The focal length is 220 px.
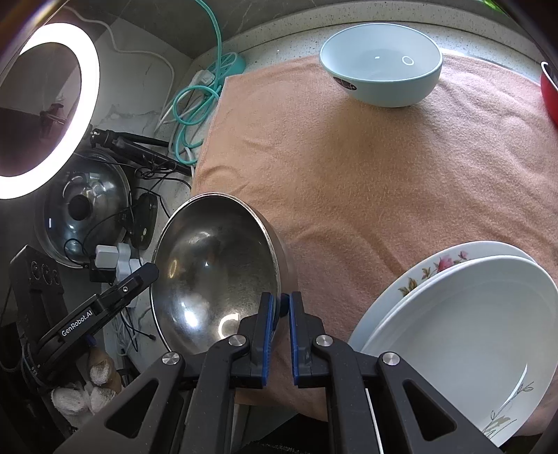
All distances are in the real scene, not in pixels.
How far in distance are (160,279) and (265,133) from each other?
193mm

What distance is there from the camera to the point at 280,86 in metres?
0.23

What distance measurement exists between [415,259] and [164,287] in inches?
8.75

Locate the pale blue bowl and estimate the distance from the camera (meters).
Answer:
(382, 75), 0.138 meters

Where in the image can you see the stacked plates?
[460, 314]

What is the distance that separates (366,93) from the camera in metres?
0.13

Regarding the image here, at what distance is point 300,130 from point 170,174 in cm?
31.6

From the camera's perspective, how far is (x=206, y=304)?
0.19 metres

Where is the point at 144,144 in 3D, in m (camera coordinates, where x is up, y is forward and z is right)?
(0.208, 0.354, -0.288)

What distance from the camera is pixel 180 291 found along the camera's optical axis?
189 mm

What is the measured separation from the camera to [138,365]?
0.41 metres

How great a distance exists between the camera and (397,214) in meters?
0.15

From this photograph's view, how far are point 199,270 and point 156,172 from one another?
230 mm

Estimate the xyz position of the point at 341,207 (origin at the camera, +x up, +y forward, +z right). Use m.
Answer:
(0.030, 0.175, 0.051)

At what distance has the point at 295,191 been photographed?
19.7 cm

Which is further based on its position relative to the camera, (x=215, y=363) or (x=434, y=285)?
(x=434, y=285)

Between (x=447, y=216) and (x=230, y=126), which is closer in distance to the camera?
(x=447, y=216)

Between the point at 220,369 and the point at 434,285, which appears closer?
the point at 220,369

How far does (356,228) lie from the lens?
0.17 meters
